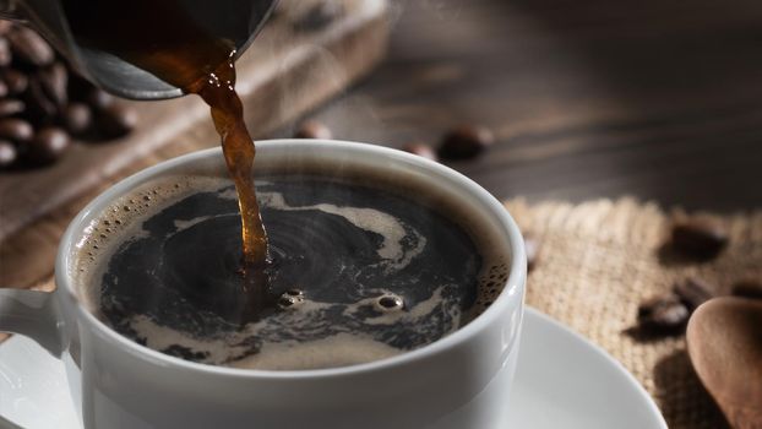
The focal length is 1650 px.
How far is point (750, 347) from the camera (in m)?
0.395
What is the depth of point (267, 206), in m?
0.338
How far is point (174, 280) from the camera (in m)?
0.311
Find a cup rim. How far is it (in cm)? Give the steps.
Pixel: (386, 363)
Edges: (55, 267), (526, 267)
Size in the image = 526 - 55 = 471 px
Actual size: about 8.5 cm
Distance from the camera = focal length * actual size / size in the image = 1650 * 8.5 / 471 = 29.8 cm
